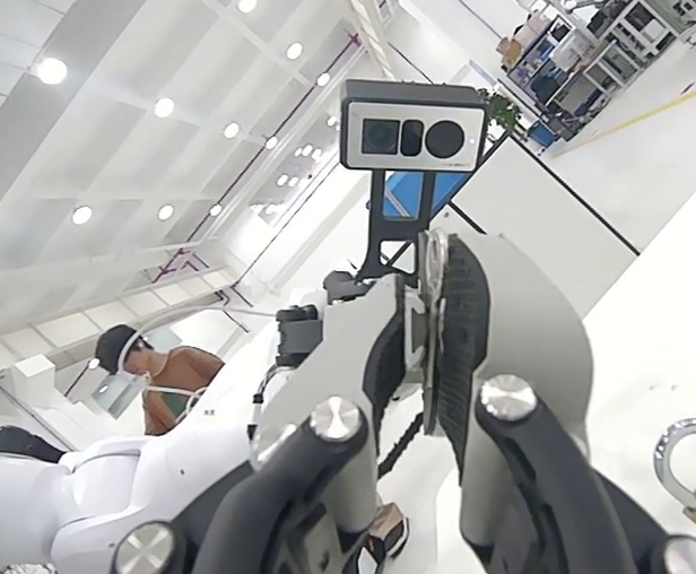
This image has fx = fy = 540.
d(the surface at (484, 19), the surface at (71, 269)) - 4.6 metres.
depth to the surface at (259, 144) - 6.5 metres.
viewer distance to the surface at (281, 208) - 6.4 metres.
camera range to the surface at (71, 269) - 5.5 metres.
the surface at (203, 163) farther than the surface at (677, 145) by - 3.0 metres.
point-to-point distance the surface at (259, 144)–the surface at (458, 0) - 2.9 metres.
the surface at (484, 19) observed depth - 4.7 metres.
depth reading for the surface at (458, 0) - 4.7 metres.
